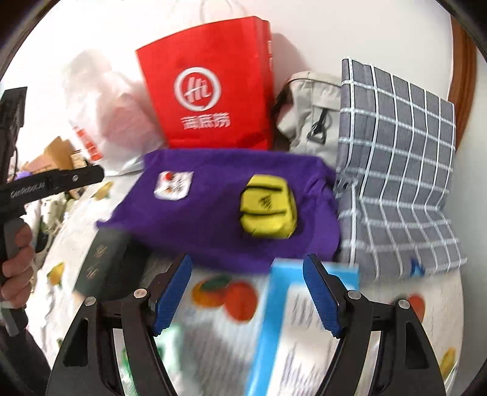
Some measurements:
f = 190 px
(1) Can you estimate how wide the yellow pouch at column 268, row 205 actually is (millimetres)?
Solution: 78 mm
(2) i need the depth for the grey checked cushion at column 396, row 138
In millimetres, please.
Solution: 197 mm
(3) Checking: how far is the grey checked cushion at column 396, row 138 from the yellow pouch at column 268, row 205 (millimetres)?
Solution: 224 mm
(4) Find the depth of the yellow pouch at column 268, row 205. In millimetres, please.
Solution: 261 mm
